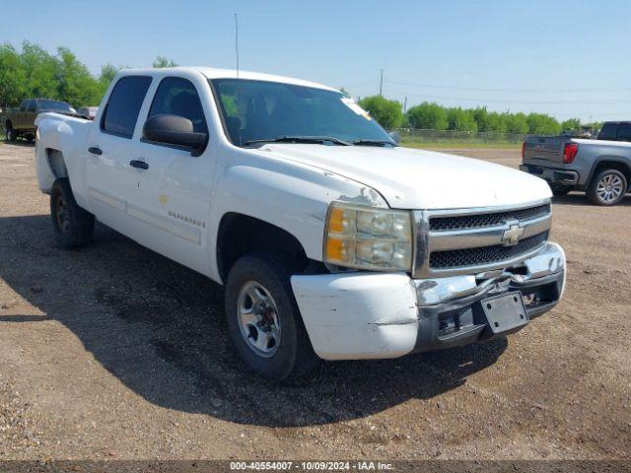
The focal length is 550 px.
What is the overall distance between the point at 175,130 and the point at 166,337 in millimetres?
1476

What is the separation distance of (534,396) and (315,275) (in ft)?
5.29

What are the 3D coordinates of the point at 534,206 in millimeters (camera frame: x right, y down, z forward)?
(1381, -189, 3480)

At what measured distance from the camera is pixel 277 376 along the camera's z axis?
326 cm

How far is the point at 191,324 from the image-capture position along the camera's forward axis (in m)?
4.23

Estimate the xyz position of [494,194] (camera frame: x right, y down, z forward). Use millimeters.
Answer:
(1019, -239, 3148)

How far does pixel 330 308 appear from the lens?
9.17 ft

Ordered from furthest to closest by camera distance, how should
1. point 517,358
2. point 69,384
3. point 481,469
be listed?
point 517,358 > point 69,384 > point 481,469

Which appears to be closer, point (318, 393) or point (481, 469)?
point (481, 469)

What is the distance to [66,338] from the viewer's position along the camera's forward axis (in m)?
3.88

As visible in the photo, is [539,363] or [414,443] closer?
[414,443]

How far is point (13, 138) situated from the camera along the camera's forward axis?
25.1 m

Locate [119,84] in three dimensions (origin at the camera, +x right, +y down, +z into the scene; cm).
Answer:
(-185, -144, 524)

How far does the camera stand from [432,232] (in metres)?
2.87

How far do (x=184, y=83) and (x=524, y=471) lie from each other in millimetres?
3438

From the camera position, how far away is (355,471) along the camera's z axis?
2619 millimetres

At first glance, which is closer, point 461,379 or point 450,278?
point 450,278

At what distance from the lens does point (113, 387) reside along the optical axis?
3262mm

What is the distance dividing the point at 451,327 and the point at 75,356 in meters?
2.41

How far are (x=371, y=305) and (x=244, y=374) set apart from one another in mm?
1162

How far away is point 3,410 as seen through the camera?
9.69 feet

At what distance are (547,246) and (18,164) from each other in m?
15.6

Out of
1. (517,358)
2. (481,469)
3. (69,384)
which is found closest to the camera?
(481,469)
